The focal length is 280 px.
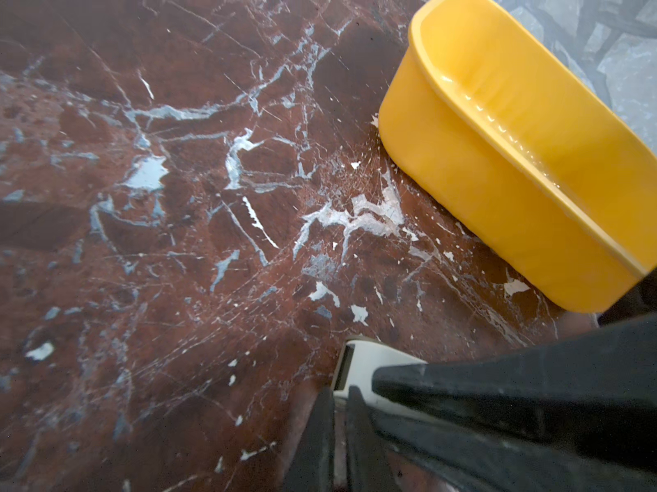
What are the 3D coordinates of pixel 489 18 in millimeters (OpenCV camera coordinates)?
(127, -168, 212)

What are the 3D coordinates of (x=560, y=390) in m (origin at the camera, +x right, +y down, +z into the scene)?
(0.055, 0.032, 0.063)

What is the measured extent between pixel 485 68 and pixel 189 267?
282 mm

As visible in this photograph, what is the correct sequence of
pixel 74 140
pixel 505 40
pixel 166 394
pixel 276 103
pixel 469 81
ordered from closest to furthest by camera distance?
pixel 166 394
pixel 74 140
pixel 276 103
pixel 505 40
pixel 469 81

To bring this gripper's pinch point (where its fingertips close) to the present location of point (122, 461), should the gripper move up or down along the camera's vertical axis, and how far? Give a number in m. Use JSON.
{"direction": "down", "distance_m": 0.019}

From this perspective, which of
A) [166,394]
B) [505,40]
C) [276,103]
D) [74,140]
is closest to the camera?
[166,394]

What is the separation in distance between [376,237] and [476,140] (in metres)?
0.074

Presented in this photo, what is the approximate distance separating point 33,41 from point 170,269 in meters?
0.131

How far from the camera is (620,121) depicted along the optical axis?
22.0cm

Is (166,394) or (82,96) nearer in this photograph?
(166,394)

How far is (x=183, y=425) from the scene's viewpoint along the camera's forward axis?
10.8 centimetres

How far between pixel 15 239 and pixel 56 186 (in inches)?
0.98

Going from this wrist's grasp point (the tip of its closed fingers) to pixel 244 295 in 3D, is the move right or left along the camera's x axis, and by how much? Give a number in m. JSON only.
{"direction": "left", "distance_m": 0.043}

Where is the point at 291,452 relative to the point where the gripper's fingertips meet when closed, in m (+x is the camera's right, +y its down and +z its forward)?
(-0.019, 0.030, 0.022)

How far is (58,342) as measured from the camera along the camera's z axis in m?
0.105

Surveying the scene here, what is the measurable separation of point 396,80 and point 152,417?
203 millimetres

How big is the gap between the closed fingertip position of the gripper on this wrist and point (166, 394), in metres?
0.068

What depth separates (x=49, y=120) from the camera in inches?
5.22

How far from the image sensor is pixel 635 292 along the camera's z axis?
80 mm

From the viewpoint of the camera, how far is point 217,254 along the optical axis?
0.136 meters

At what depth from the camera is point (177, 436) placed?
0.106 meters

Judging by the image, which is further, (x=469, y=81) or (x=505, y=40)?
(x=469, y=81)

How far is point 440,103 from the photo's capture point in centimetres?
14.4

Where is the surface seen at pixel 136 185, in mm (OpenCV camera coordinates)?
(-90, -27, 135)

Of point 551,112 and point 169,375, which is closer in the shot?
point 169,375

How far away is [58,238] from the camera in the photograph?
0.384 feet

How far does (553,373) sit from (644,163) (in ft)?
0.907
